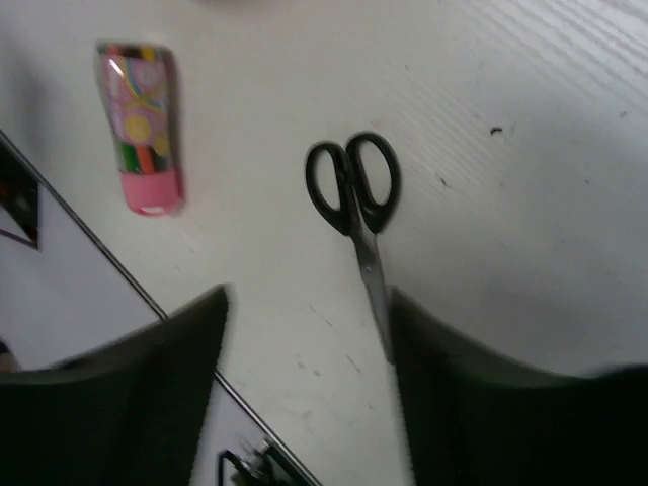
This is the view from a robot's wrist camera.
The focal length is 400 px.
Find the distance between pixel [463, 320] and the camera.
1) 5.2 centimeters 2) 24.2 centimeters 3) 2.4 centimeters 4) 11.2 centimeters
2
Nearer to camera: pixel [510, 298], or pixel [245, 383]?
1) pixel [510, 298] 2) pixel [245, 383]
1
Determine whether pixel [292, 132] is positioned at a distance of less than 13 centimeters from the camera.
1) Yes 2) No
2
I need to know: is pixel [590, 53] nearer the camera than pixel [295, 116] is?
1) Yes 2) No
1
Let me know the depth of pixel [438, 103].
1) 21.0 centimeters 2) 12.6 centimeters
1
